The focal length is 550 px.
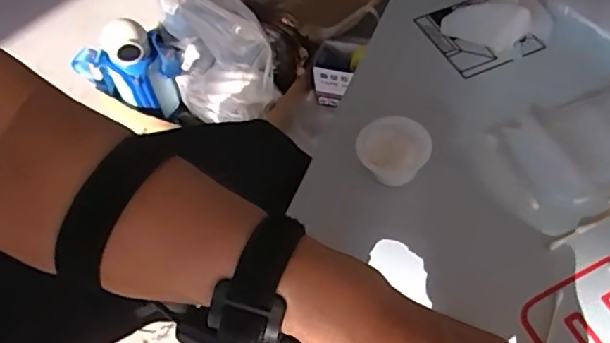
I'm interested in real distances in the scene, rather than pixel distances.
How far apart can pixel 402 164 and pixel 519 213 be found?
0.300ft

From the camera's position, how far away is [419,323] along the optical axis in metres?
0.277

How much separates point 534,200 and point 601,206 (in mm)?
49

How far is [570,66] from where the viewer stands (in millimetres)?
458

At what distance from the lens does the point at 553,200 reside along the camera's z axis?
38.2cm

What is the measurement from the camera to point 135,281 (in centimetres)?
28.9

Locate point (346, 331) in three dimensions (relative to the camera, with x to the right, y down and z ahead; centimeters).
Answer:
(2.1, 7.6, 26.7)

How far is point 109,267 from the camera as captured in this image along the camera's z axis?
0.944ft

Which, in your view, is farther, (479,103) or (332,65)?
(332,65)

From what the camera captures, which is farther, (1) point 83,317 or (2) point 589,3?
(2) point 589,3

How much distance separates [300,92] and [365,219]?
0.675 metres

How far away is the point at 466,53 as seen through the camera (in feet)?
1.599

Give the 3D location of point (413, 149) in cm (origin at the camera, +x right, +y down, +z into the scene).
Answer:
(7.9, -1.6, 39.4)

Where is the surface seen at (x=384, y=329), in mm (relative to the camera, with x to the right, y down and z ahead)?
(40, 76, 268)

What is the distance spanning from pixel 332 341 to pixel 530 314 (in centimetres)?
15.1

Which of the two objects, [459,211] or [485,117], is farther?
[485,117]

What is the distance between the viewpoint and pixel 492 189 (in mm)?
394

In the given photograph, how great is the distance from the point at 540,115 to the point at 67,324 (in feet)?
1.265

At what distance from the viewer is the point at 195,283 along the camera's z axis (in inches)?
10.95

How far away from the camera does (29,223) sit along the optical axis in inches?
10.81

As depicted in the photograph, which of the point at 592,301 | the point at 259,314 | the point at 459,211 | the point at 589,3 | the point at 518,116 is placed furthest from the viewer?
the point at 589,3

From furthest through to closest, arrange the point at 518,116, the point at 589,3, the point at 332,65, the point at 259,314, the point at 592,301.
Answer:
the point at 332,65 > the point at 589,3 > the point at 518,116 > the point at 592,301 > the point at 259,314

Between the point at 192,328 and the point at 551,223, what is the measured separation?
0.804 ft
